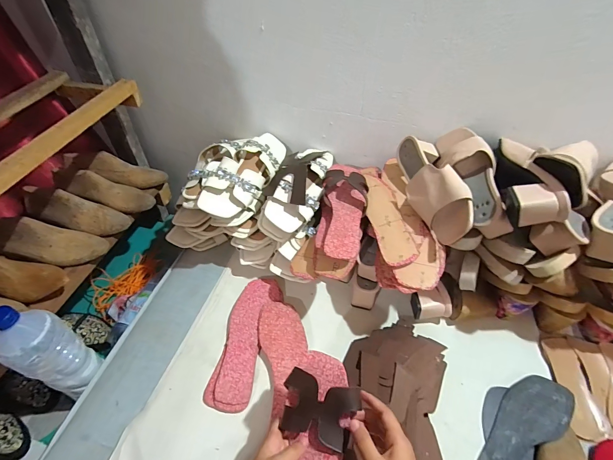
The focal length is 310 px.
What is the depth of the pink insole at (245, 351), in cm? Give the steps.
Edge pixels: (266, 277), (221, 412)
True span ≈ 26.7 cm
Span in pixels = √((266 - 221)² + (412 - 277)²) = 142 px
Depth = focal length · true span / span in pixels = 310 · 26.7 / 142 = 58.3 cm
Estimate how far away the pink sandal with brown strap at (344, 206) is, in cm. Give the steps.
Edge pixels: (349, 165), (335, 259)
True span ≈ 18.0 cm
Span in pixels = √((349 - 335)² + (259 - 165)²) = 95 px
Depth = focal length · true span / span in pixels = 310 · 18.0 / 95 = 58.7 cm
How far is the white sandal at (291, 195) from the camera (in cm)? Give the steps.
Edge pixels: (308, 149), (278, 242)
True span ≈ 20.4 cm
Span in pixels = √((308 - 278)² + (242 - 149)²) = 98 px
Depth = focal length · true span / span in pixels = 310 · 20.4 / 98 = 64.5 cm
